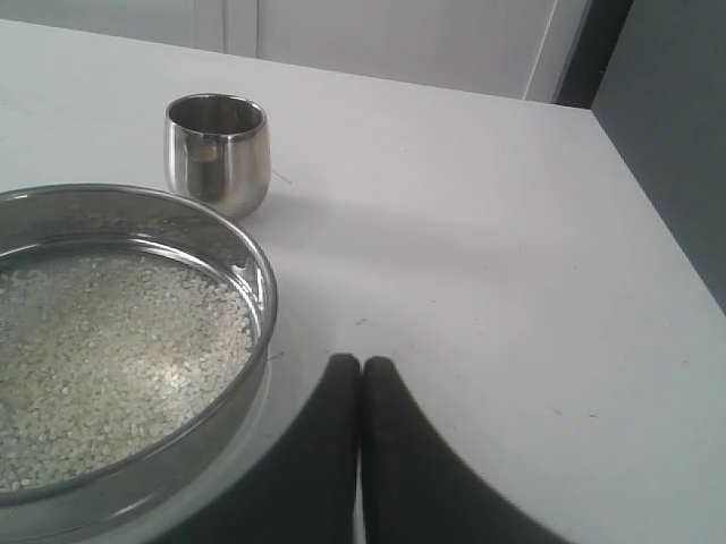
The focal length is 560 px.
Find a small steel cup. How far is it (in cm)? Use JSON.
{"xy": [220, 150], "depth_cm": 37.4}
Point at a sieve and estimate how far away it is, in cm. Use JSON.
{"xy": [137, 278], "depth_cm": 35.8}
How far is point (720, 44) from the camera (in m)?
0.904
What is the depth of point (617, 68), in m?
0.965
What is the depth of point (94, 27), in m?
1.181
